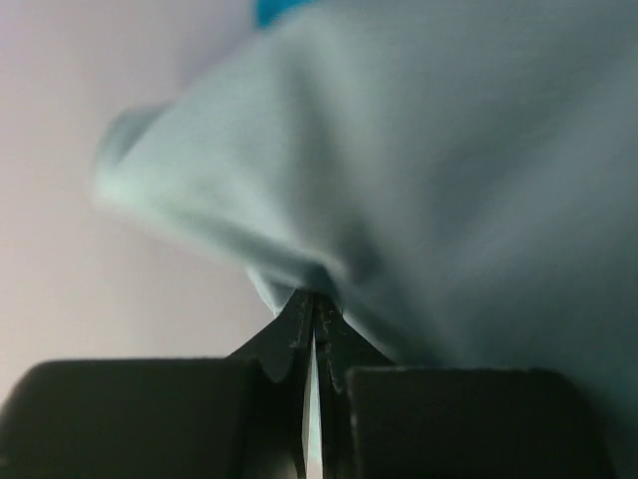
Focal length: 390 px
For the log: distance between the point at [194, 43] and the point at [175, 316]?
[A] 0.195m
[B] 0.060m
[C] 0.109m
C

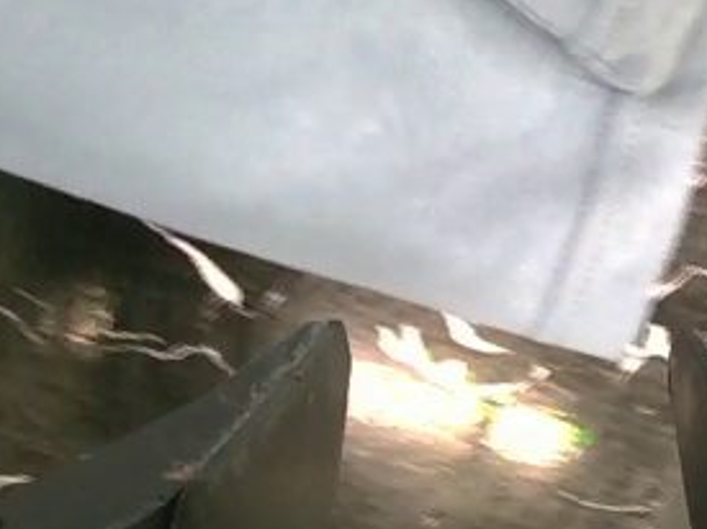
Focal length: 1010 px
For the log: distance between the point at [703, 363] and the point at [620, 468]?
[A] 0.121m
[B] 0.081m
A

